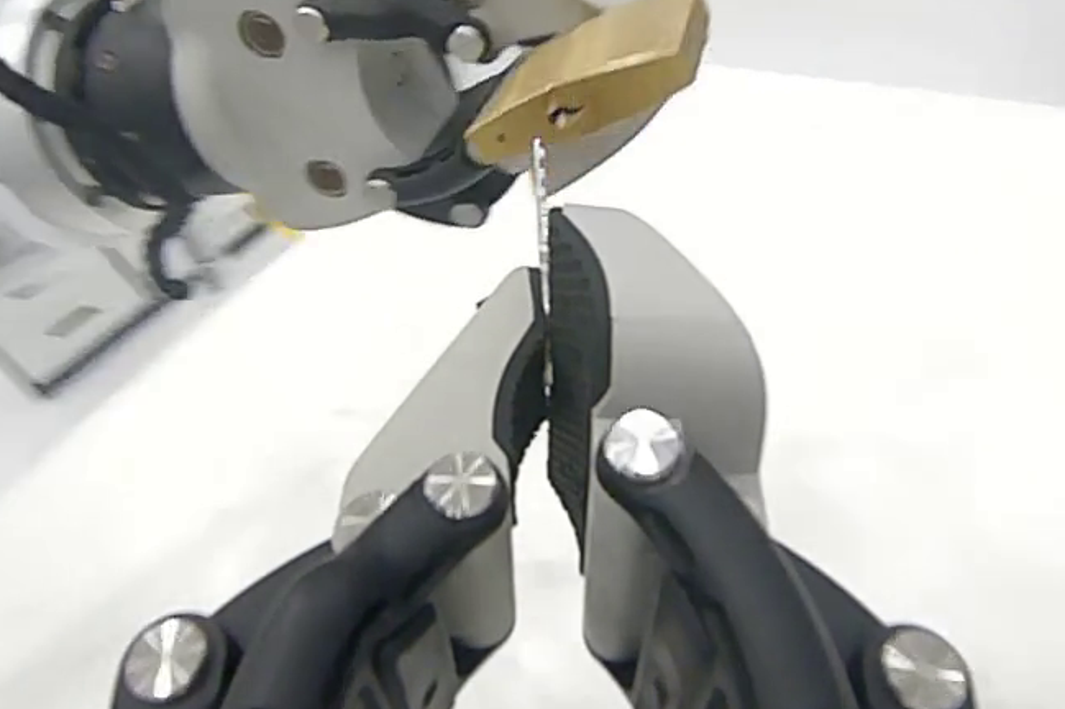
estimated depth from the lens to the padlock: 151 millimeters.
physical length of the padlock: 54 millimeters.
